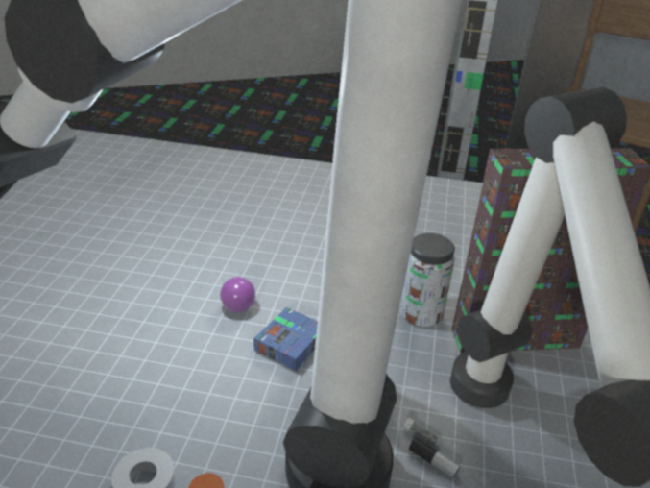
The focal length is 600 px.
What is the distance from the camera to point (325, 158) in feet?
9.62

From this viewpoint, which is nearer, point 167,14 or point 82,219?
point 167,14

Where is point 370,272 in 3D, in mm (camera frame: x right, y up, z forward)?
(38, -24, 510)

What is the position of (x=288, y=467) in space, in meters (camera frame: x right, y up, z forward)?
(-0.043, -0.262, 0.704)

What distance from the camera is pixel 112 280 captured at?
1024 millimetres

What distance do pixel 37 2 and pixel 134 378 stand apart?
0.51 meters

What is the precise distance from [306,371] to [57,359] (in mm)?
360

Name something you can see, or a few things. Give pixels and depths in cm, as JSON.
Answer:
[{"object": "bolt", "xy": [421, 430], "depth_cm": 77.8}, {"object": "ball", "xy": [237, 294], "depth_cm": 93.4}, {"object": "battery", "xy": [434, 457], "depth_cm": 73.9}, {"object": "box", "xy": [288, 338], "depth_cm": 88.8}]

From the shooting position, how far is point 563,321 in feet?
2.92

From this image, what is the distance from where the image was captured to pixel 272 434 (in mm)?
780

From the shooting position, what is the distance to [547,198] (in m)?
0.63

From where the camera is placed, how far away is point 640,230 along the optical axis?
2511mm

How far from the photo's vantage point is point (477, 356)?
781 mm

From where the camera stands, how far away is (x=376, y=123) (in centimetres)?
43.1

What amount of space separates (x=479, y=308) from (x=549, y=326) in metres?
0.12

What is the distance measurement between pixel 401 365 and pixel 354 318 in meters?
0.37
